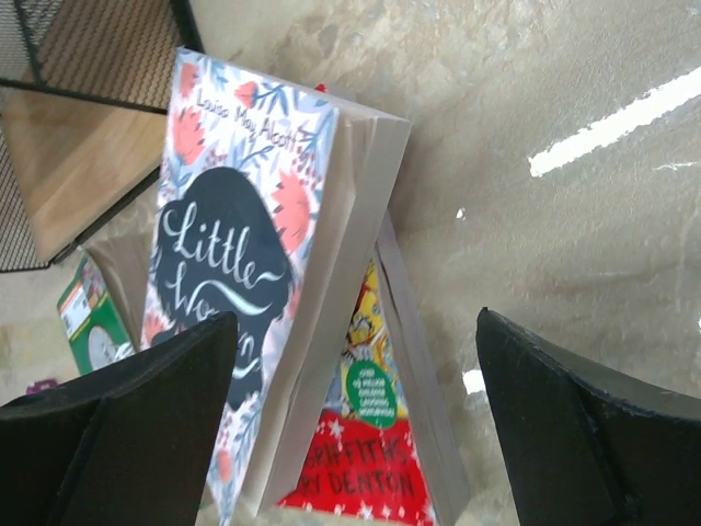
Operator: Estimate depth: pixel (645, 269). Measure in cm. No need to be exact. Don't use digits.
Robot: Fourteen centimetres.
Operator: Estimate depth: pixel (491, 202). Measure in cm. No need to be exact. Don't use digits.
Robot: Seventeen centimetres.
Operator: Estimate depth: pixel (606, 477). Measure in cm. No need to be exact. Don't use digits.
Robot: Seven centimetres.
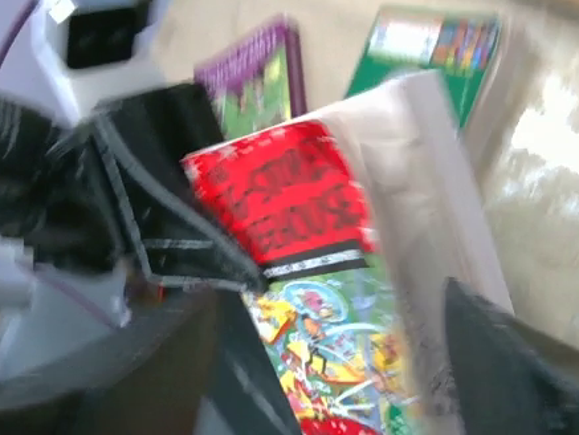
Operator: Estimate depth: pixel (186, 222). Measure in cm. No need to be exact. Don't use digits.
Robot: Twenty-eight centimetres.
Operator: Estimate depth: pixel (574, 398). Measure in cm. No need to be exact. Don't use digits.
Robot: Six centimetres.
Operator: Estimate depth: pixel (325, 86). Measure in cm. No need to be exact. Don't use digits.
Robot: Forty-nine centimetres.
